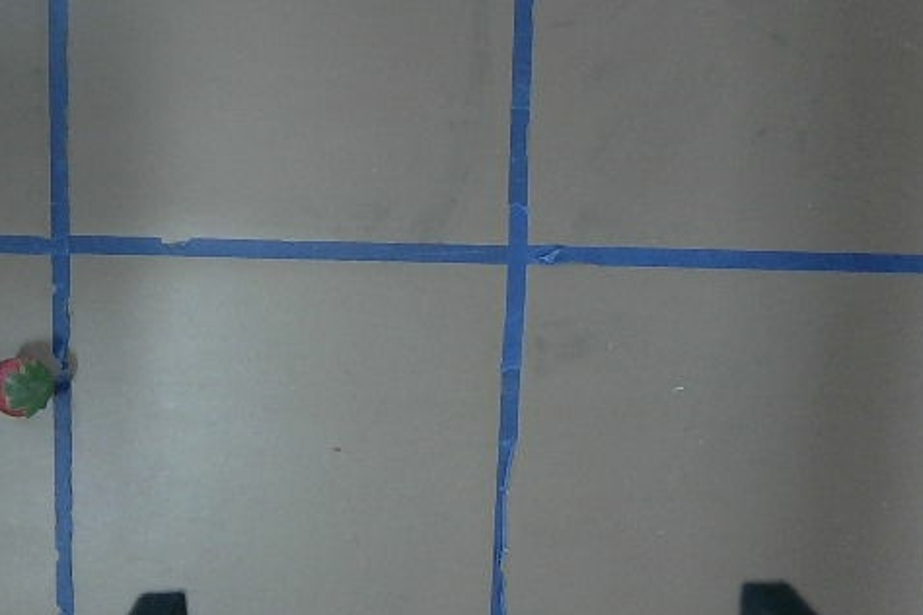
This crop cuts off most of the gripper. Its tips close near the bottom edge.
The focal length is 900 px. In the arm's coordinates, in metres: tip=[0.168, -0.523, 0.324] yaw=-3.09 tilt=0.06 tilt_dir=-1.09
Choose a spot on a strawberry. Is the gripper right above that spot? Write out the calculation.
Strawberry: pixel (22, 382)
Going straight down, the gripper lands at: (435, 362)
Gap right in the image ≈ -0.211 m
Gap up in the image ≈ -0.002 m
Image right, in the arm's axes = (cos(yaw), sin(yaw)) = (cos(-3.09), sin(-3.09)) = (-0.999, -0.052)
Image up, in the arm's axes = (-sin(yaw), cos(yaw)) = (0.052, -0.999)
Move = gap right × image right + gap up × image up = -0.211 × (-0.999, -0.052) + (-0.002) × (0.052, -0.999) = (0.211, 0.013) m
New position = tip + move = (0.168, -0.523) + (0.211, 0.013) = (0.379, -0.510) m
Length of the move = √(0.211² + 0.013²) = 0.211 m
Lined up (within 0.02 m)? 0.211 ≥ 0.02, so no
